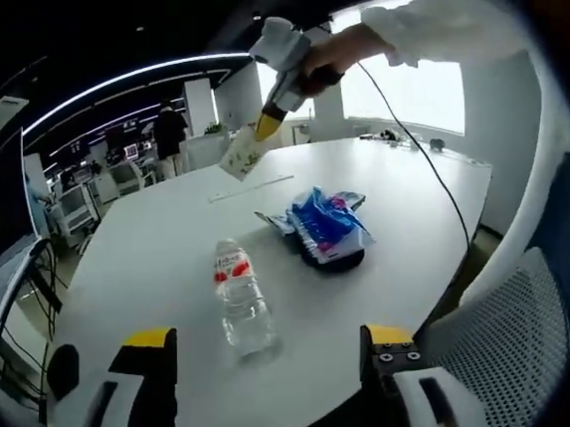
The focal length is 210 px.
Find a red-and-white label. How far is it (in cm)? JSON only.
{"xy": [233, 267], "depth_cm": 23.9}
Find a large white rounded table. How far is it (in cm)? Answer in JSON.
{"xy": [182, 249], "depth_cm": 39.6}
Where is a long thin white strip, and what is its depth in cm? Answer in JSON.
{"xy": [245, 191], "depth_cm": 62.7}
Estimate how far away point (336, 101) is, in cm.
246.3
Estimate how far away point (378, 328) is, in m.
0.095
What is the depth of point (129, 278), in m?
0.334
